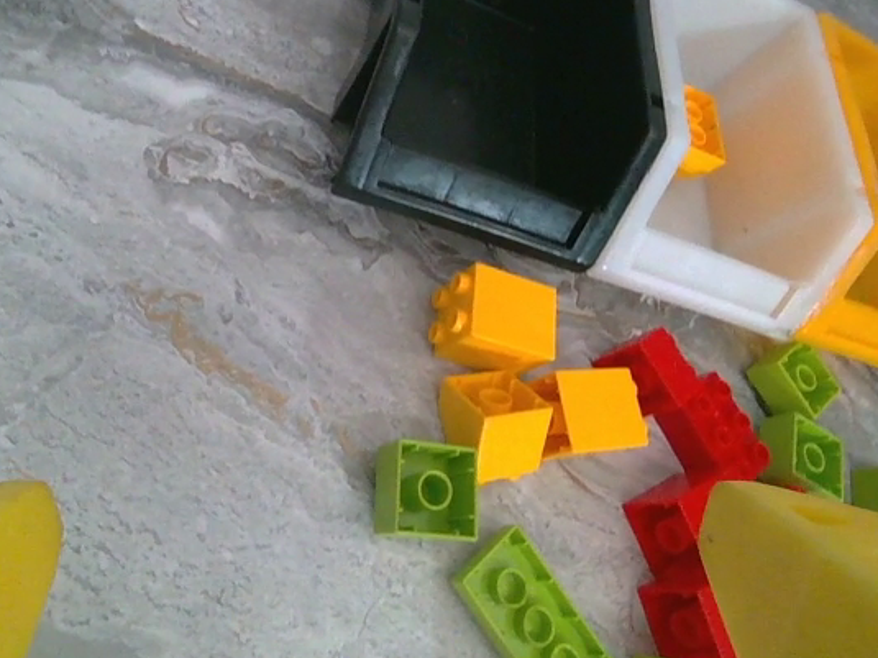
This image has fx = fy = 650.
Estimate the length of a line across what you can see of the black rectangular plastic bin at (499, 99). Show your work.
Actual size ≈ 12.4 cm
Edges: (371, 41), (660, 93)
Size in pixels = √((660 − 371)² + (93 − 41)²) = 294 px
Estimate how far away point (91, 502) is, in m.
0.20
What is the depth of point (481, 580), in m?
0.23
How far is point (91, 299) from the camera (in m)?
0.23
